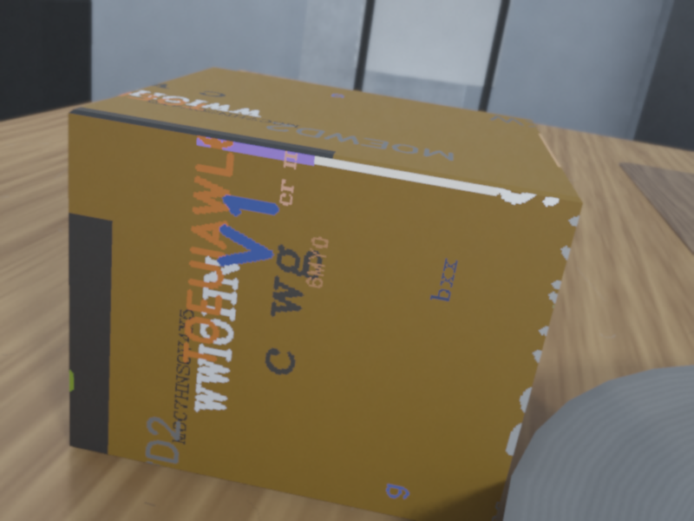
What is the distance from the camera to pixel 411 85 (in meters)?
2.403

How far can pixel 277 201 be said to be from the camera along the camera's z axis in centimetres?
14.6

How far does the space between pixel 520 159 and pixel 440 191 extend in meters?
0.033

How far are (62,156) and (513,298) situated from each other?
336 millimetres

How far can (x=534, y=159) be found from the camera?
16.6cm

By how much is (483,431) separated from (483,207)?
52 mm

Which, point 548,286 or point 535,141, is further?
point 535,141

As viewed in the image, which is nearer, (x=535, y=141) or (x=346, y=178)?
(x=346, y=178)

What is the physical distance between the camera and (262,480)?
0.172 meters

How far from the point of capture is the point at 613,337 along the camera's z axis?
285mm

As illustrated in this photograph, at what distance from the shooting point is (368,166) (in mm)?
141

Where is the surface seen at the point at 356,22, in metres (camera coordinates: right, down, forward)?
(0.031, -0.803, 2.378)

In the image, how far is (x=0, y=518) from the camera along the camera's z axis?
0.153 meters

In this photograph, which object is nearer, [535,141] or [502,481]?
[502,481]

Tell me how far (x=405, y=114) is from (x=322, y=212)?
6.6 centimetres

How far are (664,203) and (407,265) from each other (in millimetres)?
421

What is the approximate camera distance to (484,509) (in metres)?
0.166

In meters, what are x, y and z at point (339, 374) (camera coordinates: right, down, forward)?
(-0.002, 0.026, 0.159)

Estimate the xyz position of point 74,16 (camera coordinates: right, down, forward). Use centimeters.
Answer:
(-65.5, -58.7, 169.4)

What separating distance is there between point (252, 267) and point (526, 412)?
115 millimetres

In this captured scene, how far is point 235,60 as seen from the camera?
325.9 cm
